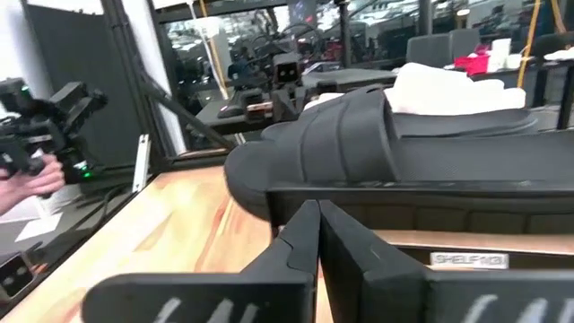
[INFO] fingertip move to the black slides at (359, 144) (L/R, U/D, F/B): right: 1.0 inches, up: 0.4 inches and forward: 2.1 inches
